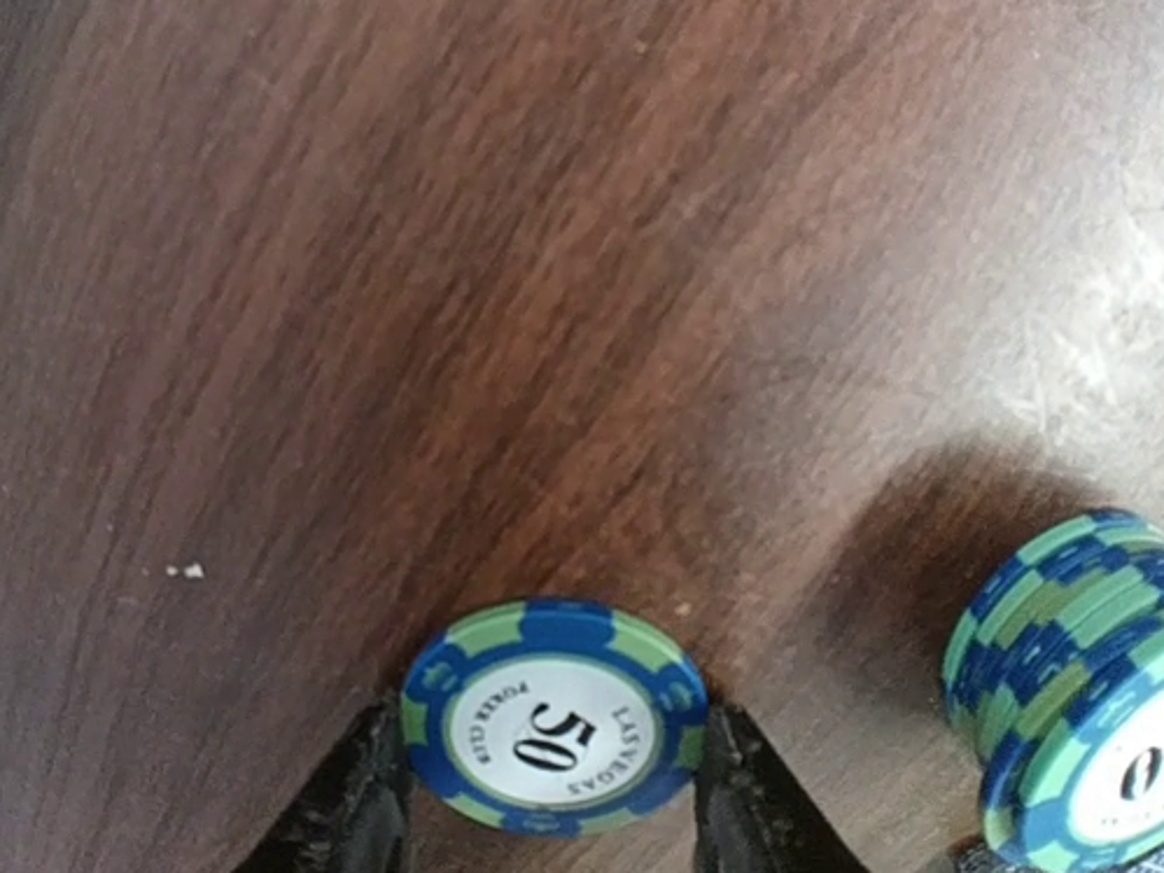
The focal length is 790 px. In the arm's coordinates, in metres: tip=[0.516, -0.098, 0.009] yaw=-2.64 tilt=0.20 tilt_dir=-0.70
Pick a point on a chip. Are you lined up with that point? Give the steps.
Chip: pixel (551, 713)
Where the gripper would land: (551, 748)
Offset right in the image ≈ 0.000 m
Offset up in the image ≈ 0.008 m
Image right, in the arm's axes = (cos(yaw), sin(yaw)) = (cos(-2.64), sin(-2.64)) = (-0.877, -0.481)
Image up, in the arm's axes = (-sin(yaw), cos(yaw)) = (0.481, -0.877)
Move = offset right * image right + offset up * image up = 0.000 * (-0.877, -0.481) + 0.008 * (0.481, -0.877) = (0.004, -0.007) m
Goal = tip + move = (0.516, -0.098) + (0.004, -0.007) = (0.520, -0.105) m
Distance to move = sqrt(0.004^2 + (-0.007)^2) = 0.008 m
Lined up (within 0.02 m)? 0.008 < 0.02, so yes
